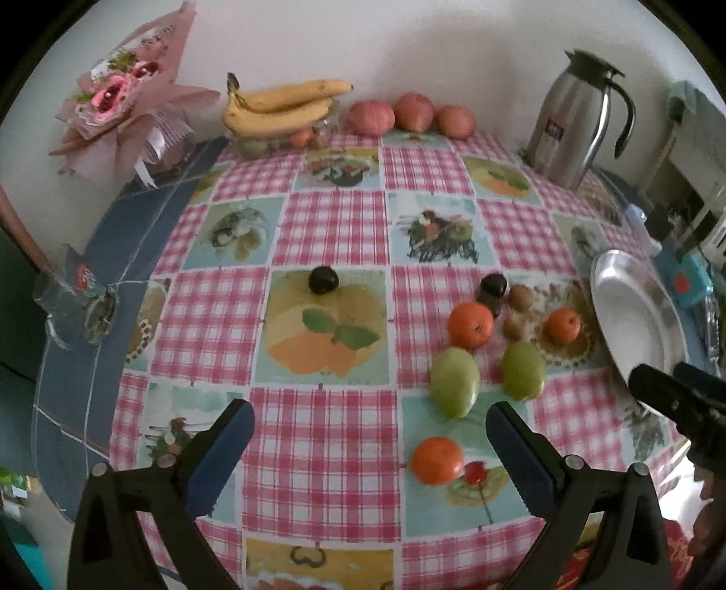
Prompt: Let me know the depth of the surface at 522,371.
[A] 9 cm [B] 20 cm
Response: [B]

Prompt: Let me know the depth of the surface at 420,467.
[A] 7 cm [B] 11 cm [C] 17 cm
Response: [C]

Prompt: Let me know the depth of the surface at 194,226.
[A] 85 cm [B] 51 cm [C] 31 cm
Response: [C]

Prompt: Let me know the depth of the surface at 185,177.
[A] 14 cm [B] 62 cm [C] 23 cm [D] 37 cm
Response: [D]

